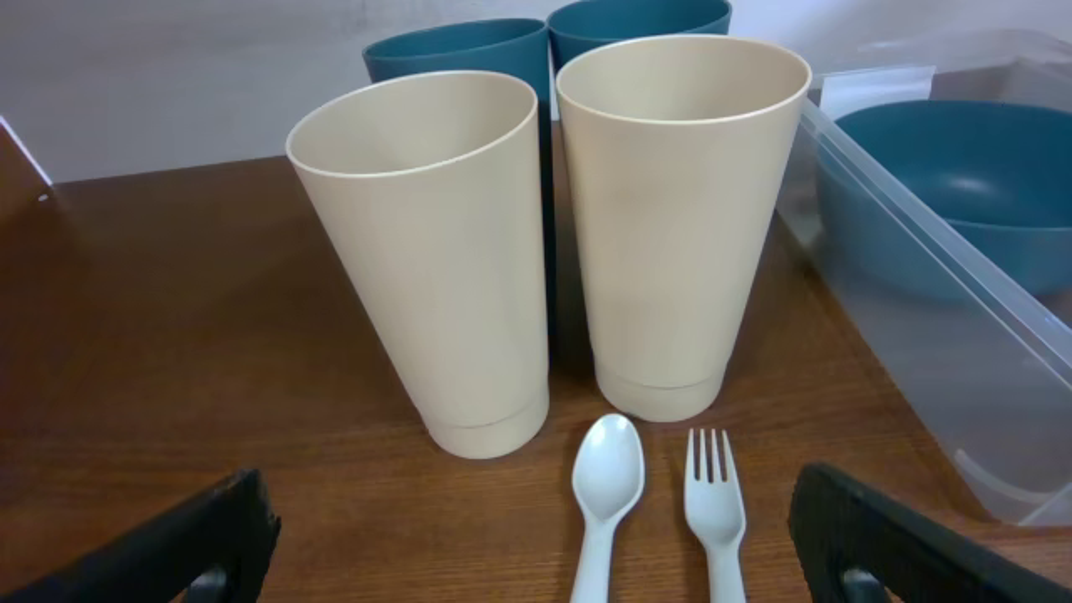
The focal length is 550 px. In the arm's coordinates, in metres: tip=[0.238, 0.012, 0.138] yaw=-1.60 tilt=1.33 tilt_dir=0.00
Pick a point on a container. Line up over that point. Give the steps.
Container: pixel (968, 344)
Where the gripper would land: below the image
Offset right in the image ≈ 0.156 m
Offset up in the image ≈ 0.096 m
Image right, in the arm's axes = (cos(yaw), sin(yaw)) = (cos(-1.60), sin(-1.60)) = (-0.029, -1.000)
Image up, in the arm's axes = (-sin(yaw), cos(yaw)) = (1.000, -0.029)
Move = offset right * image right + offset up * image up = 0.156 * (-0.029, -1.000) + 0.096 * (1.000, -0.029) = (0.091, -0.159) m
Goal = tip + move = (0.238, 0.012) + (0.091, -0.159) = (0.329, -0.147) m
Length of the move = sqrt(0.091^2 + (-0.159)^2) = 0.183 m
Already lined up (within 0.02 m)? 0.183 >= 0.02, so no
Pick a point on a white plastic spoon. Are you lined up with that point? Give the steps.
White plastic spoon: pixel (608, 468)
Where the gripper would land: below the image
Offset right in the image ≈ 0.019 m
Offset up in the image ≈ 0.097 m
Image right, in the arm's axes = (cos(yaw), sin(yaw)) = (cos(-1.60), sin(-1.60)) = (-0.029, -1.000)
Image up, in the arm's axes = (-sin(yaw), cos(yaw)) = (1.000, -0.029)
Move = offset right * image right + offset up * image up = 0.019 * (-0.029, -1.000) + 0.097 * (1.000, -0.029) = (0.096, -0.022) m
Goal = tip + move = (0.238, 0.012) + (0.096, -0.022) = (0.334, -0.010) m
Length of the move = sqrt(0.096^2 + (-0.022)^2) = 0.098 m
Lined up (within 0.02 m)? 0.098 >= 0.02, so no
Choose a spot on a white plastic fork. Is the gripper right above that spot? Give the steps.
White plastic fork: pixel (712, 494)
Where the gripper would land: below the image
Offset right in the image ≈ 0.065 m
Offset up in the image ≈ 0.082 m
Image right, in the arm's axes = (cos(yaw), sin(yaw)) = (cos(-1.60), sin(-1.60)) = (-0.029, -1.000)
Image up, in the arm's axes = (-sin(yaw), cos(yaw)) = (1.000, -0.029)
Move = offset right * image right + offset up * image up = 0.065 * (-0.029, -1.000) + 0.082 * (1.000, -0.029) = (0.080, -0.067) m
Goal = tip + move = (0.238, 0.012) + (0.080, -0.067) = (0.318, -0.055) m
Length of the move = sqrt(0.080^2 + (-0.067)^2) = 0.104 m
Lined up (within 0.02 m)? 0.104 >= 0.02, so no
